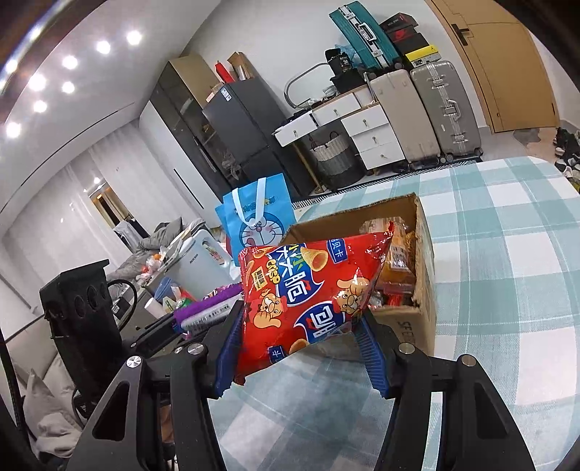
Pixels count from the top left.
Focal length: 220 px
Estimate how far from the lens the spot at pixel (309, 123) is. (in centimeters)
180.5 cm

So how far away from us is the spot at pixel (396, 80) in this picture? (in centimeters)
119.6 cm

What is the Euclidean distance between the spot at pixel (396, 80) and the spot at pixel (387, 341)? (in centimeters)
185.8 cm

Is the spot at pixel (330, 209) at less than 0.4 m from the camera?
no

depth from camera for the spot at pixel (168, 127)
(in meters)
2.634 m

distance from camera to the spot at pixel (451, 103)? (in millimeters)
1090 mm

